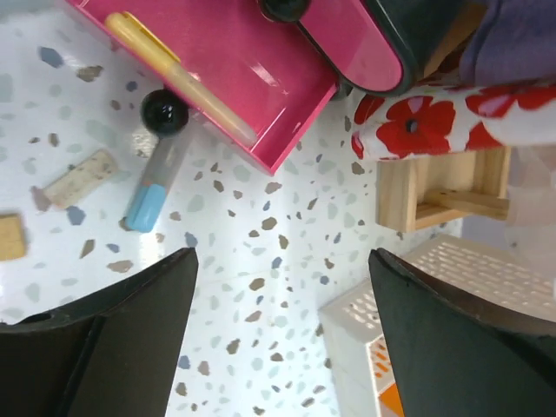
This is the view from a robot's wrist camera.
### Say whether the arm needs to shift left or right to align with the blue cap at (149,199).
left

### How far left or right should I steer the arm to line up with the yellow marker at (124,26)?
left by 9.1 centimetres

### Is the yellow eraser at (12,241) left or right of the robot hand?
left

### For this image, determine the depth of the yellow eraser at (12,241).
25.2 centimetres

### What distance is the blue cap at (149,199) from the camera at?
29.4 centimetres

